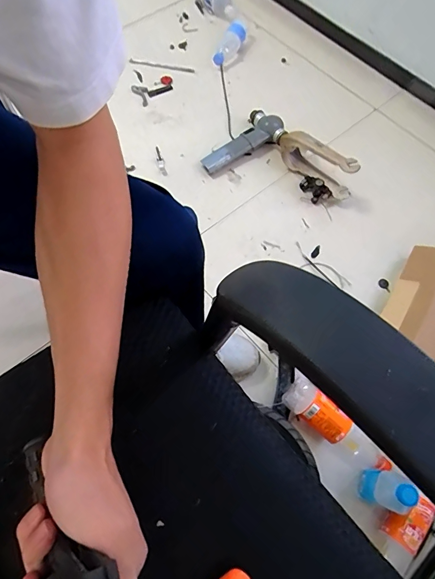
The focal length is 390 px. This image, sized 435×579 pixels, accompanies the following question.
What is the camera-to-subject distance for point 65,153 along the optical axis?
0.956ft

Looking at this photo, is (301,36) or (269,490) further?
(301,36)

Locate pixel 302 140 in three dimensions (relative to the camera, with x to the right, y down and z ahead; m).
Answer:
(0.220, -0.388, 1.006)

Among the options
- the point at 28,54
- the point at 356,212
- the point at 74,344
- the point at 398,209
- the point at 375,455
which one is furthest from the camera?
the point at 398,209

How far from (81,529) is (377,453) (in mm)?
678

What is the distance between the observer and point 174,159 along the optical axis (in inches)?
42.12

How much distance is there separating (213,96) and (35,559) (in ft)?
3.942

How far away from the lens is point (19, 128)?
1.382 feet

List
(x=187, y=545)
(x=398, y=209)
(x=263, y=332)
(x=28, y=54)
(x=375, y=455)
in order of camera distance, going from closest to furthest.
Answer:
(x=263, y=332) → (x=28, y=54) → (x=187, y=545) → (x=375, y=455) → (x=398, y=209)

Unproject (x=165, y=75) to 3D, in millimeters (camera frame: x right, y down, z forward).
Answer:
(-158, -652, 1180)

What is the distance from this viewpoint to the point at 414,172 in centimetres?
111.8

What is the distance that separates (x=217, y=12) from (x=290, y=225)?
83.2cm

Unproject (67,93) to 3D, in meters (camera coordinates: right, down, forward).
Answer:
(-0.099, -0.130, 0.256)

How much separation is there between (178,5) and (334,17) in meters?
0.538

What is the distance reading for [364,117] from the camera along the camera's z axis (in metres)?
1.150

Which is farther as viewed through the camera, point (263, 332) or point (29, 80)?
point (29, 80)

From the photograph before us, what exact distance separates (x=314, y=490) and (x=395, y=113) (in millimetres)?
1144

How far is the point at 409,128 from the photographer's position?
3.696 ft

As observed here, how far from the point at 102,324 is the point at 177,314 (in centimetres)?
13.2

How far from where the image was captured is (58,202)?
0.950 ft

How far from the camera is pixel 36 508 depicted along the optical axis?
258 millimetres

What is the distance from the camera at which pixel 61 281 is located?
0.932 ft

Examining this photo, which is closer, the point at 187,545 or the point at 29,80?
the point at 29,80
